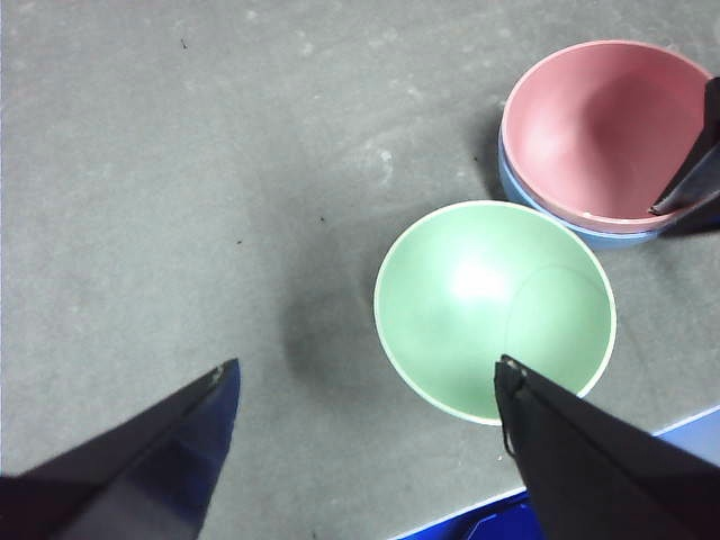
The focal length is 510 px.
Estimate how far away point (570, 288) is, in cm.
34.2
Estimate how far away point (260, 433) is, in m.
0.373
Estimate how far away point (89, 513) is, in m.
0.073
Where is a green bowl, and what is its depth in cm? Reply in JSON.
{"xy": [484, 280], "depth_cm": 38.6}
